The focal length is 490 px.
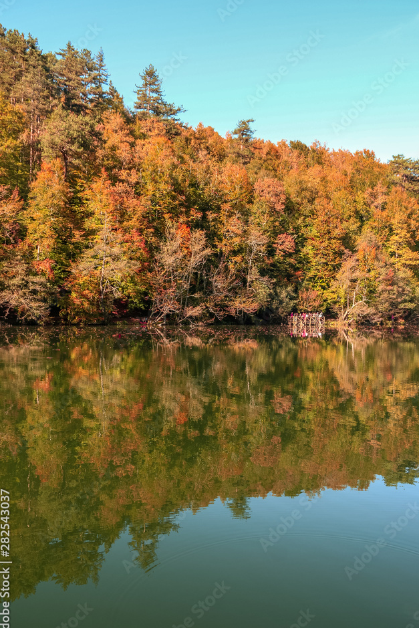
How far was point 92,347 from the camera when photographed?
104 ft

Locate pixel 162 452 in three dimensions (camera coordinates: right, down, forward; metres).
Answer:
(-1.20, 3.52, 12.33)

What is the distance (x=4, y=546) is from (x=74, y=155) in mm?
45234

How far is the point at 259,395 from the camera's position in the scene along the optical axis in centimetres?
1958

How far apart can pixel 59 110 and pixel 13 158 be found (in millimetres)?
6719

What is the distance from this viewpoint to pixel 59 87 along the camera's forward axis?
58.8 metres

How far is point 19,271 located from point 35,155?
19178 mm

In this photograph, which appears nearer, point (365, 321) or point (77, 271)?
point (77, 271)

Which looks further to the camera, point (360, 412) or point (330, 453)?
point (360, 412)

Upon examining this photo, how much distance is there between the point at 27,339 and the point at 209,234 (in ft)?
86.9

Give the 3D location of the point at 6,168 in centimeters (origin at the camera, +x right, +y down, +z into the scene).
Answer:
(-1800, -1294, 4316)

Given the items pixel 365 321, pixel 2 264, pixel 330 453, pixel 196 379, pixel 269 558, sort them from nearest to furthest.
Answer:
pixel 269 558, pixel 330 453, pixel 196 379, pixel 2 264, pixel 365 321

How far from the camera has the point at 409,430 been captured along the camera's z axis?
15.2m

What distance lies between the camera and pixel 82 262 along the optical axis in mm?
42016

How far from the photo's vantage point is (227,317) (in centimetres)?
5589

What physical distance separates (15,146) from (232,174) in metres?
24.2

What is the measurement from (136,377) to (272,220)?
3998 cm

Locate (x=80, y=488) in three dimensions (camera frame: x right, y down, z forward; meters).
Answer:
(-2.67, 3.62, 10.07)

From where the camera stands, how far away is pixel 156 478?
35.1ft

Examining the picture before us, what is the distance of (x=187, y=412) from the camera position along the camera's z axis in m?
16.6

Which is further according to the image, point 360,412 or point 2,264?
point 2,264

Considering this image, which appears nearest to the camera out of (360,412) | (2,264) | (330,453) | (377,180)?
(330,453)

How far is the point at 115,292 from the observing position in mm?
42559
